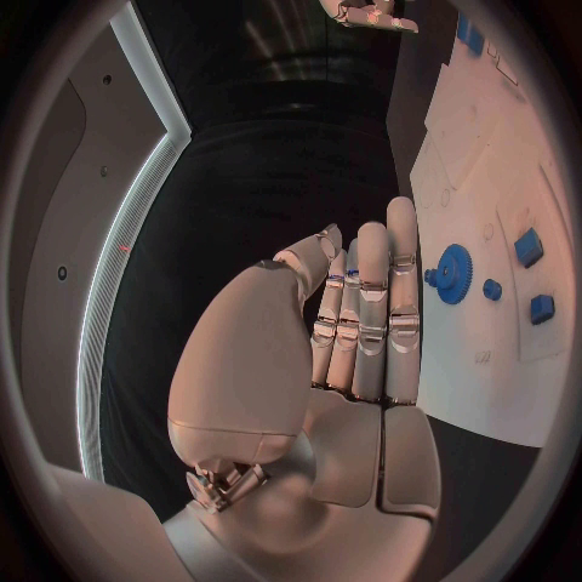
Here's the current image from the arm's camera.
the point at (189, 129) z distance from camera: 44.0 inches
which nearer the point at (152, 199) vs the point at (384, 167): the point at (384, 167)
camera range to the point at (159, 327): 29.8 inches
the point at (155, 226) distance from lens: 37.3 inches
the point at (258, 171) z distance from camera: 34.1 inches
